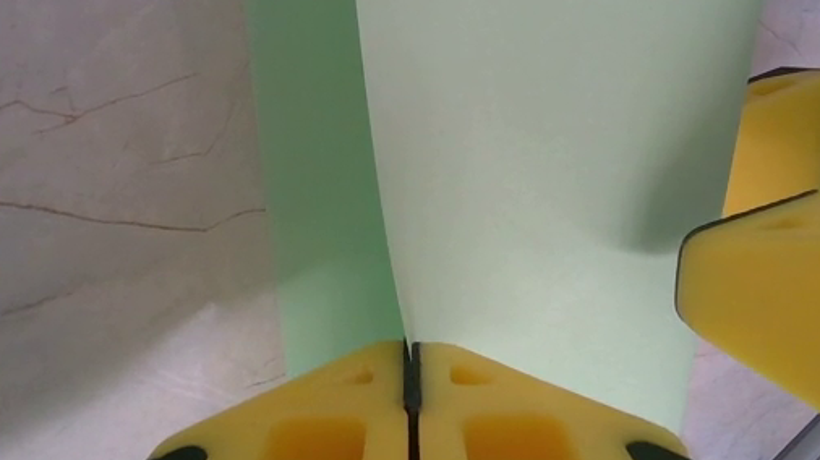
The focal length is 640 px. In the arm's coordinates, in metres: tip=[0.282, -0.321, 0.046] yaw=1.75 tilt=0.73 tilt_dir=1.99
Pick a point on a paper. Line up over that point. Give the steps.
Paper: at (563, 36)
Where the gripper would land: (311, 302)
Offset right in the picture ~ 0.058 m
Offset up in the picture ~ 0.041 m
Picture right, in the arm's axes = (cos(yaw), sin(yaw)) = (cos(1.75), sin(1.75)) = (-0.178, 0.984)
Picture up, in the arm's axes = (-sin(yaw), cos(yaw)) = (-0.984, -0.178)
Move = offset right * picture right + offset up * picture up = 0.058 * (-0.178, 0.984) + 0.041 * (-0.984, -0.178) = (-0.051, 0.050) m
New position = tip + move = (0.282, -0.321) + (-0.051, 0.050) = (0.231, -0.271) m
Length of the move = sqrt((-0.051)**2 + 0.050**2) = 0.071 m
Lined up already (within 0.02 m)? 0.071 >= 0.02, so no
